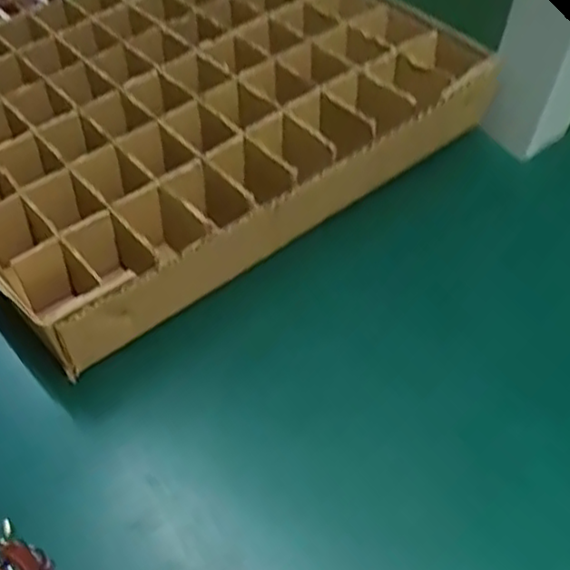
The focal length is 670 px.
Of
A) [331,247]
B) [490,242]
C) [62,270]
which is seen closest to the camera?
[62,270]

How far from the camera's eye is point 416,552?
454 mm

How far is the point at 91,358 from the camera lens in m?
0.305

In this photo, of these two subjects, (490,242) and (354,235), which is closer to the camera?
(354,235)

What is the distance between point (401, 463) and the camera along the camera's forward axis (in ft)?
1.472

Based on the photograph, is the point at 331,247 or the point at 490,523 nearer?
the point at 331,247

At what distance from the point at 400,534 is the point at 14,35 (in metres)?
0.411

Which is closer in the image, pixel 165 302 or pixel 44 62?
pixel 165 302

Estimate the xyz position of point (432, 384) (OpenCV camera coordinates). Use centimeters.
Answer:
(9.2, 6.4, 44.0)

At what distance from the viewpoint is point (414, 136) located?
0.362m

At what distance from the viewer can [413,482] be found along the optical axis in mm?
450

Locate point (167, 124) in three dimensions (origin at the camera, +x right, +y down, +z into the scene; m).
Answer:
(-0.062, -0.084, 0.354)

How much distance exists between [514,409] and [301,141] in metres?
0.225

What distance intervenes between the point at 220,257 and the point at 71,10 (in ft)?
0.750

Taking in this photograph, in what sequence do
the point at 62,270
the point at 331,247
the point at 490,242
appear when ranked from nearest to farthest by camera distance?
the point at 62,270 < the point at 331,247 < the point at 490,242

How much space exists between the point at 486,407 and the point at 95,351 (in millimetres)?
266

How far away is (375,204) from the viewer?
0.381 meters

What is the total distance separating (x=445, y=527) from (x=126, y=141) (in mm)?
318

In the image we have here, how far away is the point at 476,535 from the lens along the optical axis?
1.487 feet

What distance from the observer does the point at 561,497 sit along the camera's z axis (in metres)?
0.458

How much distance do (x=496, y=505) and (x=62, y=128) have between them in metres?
0.360

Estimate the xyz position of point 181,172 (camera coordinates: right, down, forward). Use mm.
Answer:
(-51, -55, 332)

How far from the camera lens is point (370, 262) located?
1.293 ft
